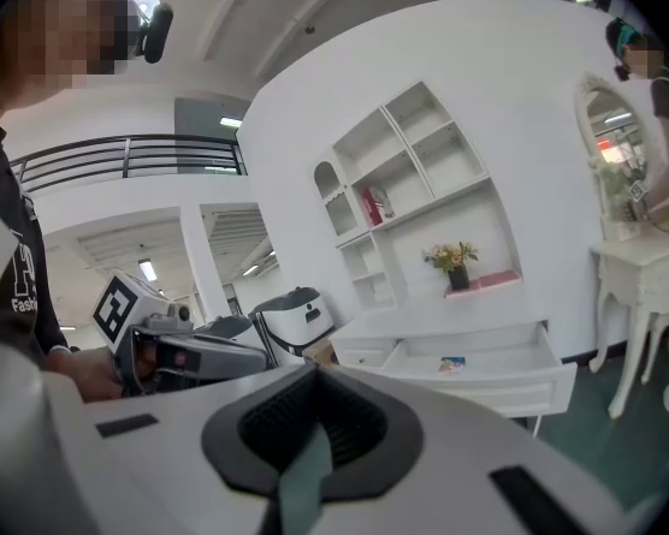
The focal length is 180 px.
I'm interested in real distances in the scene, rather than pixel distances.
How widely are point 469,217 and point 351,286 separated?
0.88 meters

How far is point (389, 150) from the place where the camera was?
1129 mm

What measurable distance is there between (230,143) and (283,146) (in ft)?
4.54

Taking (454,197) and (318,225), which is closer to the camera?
(454,197)

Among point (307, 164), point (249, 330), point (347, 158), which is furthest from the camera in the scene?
point (307, 164)

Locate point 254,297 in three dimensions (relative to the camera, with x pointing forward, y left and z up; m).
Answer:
(6.238, 2.930, -1.089)

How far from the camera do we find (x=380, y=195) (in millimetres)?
1144

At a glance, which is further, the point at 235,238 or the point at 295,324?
the point at 235,238

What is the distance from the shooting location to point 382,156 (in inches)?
46.03

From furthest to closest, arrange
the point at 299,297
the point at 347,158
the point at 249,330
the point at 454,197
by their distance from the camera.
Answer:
the point at 299,297
the point at 347,158
the point at 249,330
the point at 454,197

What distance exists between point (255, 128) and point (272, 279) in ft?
13.29

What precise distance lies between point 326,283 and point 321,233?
18.66 inches

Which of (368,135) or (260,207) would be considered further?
(260,207)

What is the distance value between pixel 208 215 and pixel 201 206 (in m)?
0.51

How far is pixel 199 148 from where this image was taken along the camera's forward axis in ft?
6.46

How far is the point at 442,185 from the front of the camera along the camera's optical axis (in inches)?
38.88

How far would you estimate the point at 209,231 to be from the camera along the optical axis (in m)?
2.47

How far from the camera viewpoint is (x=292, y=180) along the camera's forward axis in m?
1.73

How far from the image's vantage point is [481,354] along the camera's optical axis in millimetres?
533

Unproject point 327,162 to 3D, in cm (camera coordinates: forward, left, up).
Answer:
(117.2, 3.9, 72.6)

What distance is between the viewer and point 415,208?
0.91 metres

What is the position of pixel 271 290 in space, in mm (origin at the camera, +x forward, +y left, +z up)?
(5420, 1965, -704)

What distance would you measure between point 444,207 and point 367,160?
0.64 m
